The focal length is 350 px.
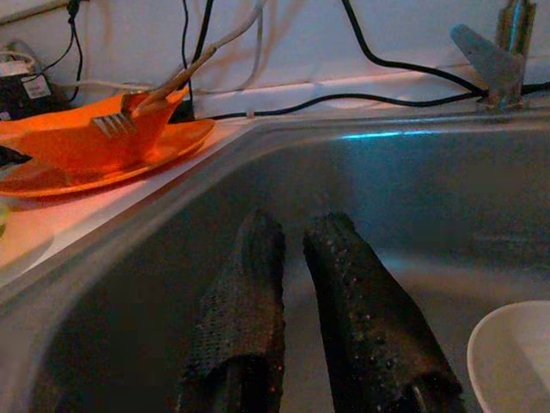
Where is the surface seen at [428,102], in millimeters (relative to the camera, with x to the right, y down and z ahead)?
(173, -111, 381)

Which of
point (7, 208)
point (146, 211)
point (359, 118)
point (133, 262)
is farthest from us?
point (359, 118)

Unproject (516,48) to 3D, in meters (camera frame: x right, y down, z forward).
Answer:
(0.223, -0.140, 0.310)

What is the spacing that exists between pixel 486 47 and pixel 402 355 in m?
0.323

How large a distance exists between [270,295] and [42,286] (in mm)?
173

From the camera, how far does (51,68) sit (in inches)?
24.41

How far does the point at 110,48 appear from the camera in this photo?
1.794 ft

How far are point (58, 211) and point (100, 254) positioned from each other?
11.2 cm

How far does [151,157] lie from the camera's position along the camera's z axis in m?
0.349

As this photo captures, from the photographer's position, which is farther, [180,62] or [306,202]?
[180,62]

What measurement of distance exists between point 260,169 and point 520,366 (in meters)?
0.269

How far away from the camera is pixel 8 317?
16.3 centimetres

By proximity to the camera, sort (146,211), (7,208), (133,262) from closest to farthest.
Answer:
(133,262) < (146,211) < (7,208)

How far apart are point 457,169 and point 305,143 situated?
0.151m

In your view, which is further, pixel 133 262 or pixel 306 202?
pixel 306 202

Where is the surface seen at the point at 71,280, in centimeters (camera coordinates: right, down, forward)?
(-11.1, 4.3, 18.6)

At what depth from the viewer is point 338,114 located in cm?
41.4

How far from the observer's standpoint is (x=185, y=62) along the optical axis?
488mm

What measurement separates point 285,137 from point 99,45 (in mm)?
393

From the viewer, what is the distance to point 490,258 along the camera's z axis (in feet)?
1.136

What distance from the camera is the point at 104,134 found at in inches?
11.67

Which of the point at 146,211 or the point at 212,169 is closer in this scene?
the point at 146,211

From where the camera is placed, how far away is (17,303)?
6.77 inches
